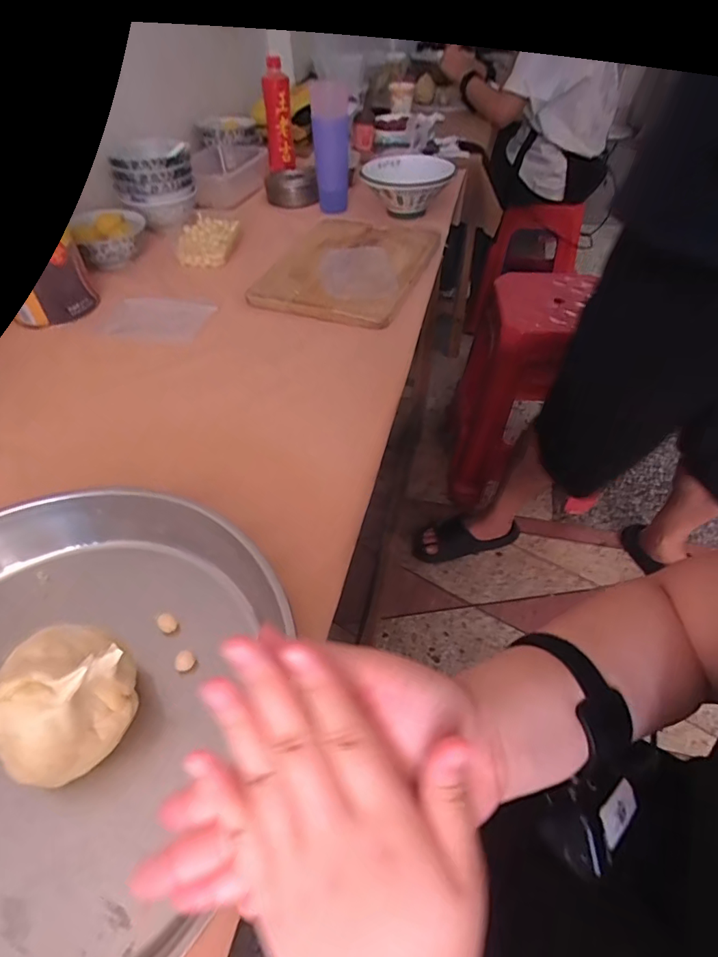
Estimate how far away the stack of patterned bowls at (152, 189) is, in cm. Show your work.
Edge pixels: (155, 137), (155, 229)
Physical span ≈ 17.2 cm
Span in the image = 229 - 137 = 92 px
Focal length ≈ 490 px
Distance from the camera = focal length × physical span / span in the image = 490 × 17.2 / 92 = 91.6 cm
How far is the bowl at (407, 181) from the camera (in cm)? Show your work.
Edge pixels: (360, 172), (455, 172)
Physical span ≈ 18.6 cm
Span in the image = 455 - 360 = 95 px
Distance from the camera = focal length × physical span / span in the image = 490 × 18.6 / 95 = 95.9 cm
